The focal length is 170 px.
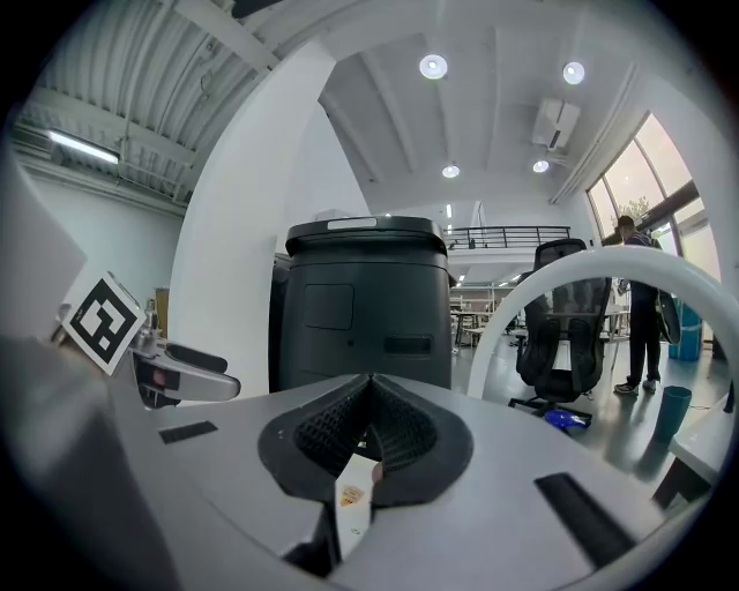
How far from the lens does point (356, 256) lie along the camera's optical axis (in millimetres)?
478

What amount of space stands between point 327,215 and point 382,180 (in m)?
5.128

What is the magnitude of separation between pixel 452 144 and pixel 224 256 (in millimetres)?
6022

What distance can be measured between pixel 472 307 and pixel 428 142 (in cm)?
533.5

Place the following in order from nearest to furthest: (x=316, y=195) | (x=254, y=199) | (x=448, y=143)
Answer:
(x=254, y=199) < (x=316, y=195) < (x=448, y=143)

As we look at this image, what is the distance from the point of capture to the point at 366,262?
0.472 m

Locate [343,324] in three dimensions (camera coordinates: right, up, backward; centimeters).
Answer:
(-6.9, -8.9, -46.0)

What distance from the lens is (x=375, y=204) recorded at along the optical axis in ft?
19.585

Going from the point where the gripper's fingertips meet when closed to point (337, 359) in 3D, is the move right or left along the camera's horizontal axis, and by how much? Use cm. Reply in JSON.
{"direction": "left", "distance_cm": 7.9}

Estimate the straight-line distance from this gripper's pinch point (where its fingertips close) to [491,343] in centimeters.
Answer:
11.5

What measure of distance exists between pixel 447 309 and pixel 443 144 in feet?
19.210

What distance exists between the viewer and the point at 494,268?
4820mm

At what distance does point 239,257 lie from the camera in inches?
15.21

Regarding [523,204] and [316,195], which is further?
[523,204]

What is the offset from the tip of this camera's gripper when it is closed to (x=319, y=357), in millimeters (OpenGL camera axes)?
(-135, -132, -361)

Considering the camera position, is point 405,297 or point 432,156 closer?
point 405,297

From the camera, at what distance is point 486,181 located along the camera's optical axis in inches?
170.84

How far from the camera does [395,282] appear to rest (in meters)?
0.456

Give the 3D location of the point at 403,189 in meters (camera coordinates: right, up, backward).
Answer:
(1.183, 3.534, -5.493)

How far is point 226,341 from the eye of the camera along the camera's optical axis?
351 millimetres

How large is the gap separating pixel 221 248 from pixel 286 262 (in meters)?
0.568

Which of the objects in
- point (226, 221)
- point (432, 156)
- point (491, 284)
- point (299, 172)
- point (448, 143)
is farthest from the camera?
point (491, 284)

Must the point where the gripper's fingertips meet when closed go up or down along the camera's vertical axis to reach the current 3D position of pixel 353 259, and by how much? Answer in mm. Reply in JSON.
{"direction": "up", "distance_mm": 144}

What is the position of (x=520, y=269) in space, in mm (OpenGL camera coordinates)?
(4765, 707, -4499)

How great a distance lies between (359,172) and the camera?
539.1cm

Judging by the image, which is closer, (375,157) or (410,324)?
(410,324)

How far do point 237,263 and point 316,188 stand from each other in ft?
6.386
